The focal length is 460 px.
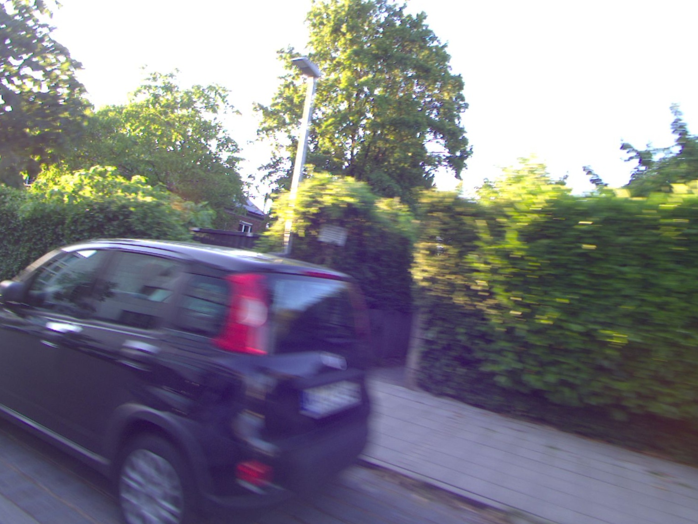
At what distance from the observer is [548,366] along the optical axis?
5330 millimetres

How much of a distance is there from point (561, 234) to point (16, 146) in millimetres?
6665

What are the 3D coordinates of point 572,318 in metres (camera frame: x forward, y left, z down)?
(5.18, -2.49, 0.60)

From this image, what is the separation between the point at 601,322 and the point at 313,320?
143 inches

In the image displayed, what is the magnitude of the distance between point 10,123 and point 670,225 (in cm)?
778

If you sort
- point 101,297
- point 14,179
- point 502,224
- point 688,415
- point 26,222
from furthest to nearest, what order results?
1. point 26,222
2. point 14,179
3. point 502,224
4. point 688,415
5. point 101,297

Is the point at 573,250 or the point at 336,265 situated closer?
the point at 573,250

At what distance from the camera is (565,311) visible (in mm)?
5157

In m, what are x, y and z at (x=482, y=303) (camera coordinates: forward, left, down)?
(5.71, -1.65, 0.50)

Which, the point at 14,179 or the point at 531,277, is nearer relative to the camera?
the point at 531,277

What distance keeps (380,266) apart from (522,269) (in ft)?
10.7

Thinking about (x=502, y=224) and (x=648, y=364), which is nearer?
(x=648, y=364)

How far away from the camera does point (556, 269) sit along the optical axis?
526cm

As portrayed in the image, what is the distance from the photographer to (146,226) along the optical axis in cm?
933

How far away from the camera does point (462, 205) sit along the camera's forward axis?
237 inches

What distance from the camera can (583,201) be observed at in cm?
530

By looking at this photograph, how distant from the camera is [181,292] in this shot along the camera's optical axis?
2392 mm

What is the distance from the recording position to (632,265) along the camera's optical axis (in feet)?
16.0

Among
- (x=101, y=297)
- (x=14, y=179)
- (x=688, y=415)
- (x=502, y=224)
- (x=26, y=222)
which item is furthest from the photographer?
(x=26, y=222)

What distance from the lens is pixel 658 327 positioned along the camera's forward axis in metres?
4.79

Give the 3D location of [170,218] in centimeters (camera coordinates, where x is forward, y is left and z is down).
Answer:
(1057, 417, -98)

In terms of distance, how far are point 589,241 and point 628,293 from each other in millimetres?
651

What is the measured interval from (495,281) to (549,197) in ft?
4.62
